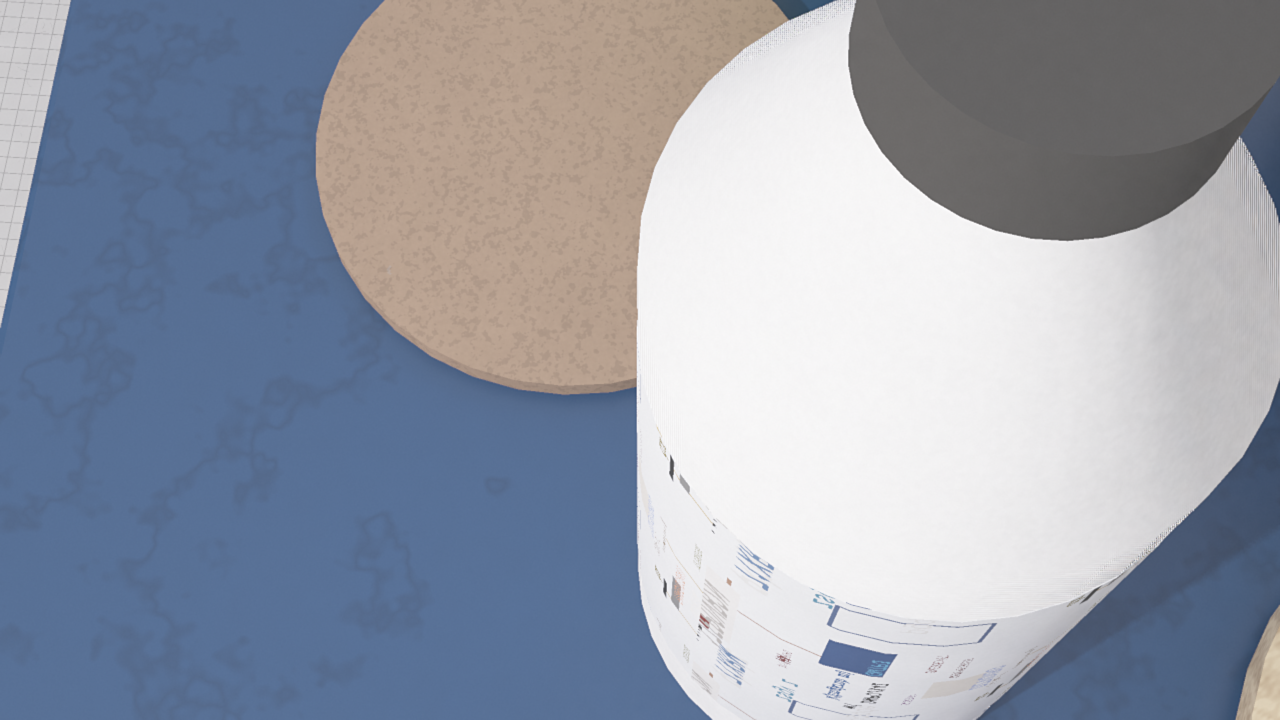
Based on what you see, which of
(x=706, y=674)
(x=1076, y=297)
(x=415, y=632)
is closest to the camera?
(x=1076, y=297)

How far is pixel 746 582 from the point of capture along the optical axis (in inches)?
7.21

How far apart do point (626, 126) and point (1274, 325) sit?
0.153m

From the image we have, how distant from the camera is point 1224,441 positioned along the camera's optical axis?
0.155 meters

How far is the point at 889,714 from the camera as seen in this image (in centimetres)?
21.7

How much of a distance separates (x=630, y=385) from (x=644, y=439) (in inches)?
3.44

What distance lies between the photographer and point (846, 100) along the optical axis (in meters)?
0.138

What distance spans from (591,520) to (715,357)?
0.401ft

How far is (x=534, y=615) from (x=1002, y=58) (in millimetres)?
167

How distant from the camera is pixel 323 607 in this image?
26.9 centimetres

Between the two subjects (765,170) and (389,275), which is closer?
(765,170)

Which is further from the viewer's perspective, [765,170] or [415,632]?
[415,632]

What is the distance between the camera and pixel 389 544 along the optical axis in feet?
0.894

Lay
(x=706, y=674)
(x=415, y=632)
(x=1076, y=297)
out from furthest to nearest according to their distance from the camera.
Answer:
1. (x=415, y=632)
2. (x=706, y=674)
3. (x=1076, y=297)

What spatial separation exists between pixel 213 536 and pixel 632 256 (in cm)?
8.0

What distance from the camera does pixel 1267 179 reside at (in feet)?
0.970

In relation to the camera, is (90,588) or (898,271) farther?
(90,588)

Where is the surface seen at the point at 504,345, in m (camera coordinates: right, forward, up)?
(-0.022, 0.280, 0.002)

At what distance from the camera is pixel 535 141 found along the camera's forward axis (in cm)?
29.4

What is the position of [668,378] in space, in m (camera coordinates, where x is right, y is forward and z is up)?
(0.003, 0.161, -0.002)

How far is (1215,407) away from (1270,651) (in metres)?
0.118

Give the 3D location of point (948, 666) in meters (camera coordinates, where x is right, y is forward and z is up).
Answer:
(0.034, 0.191, -0.033)

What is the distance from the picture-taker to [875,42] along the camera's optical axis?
12.2 centimetres
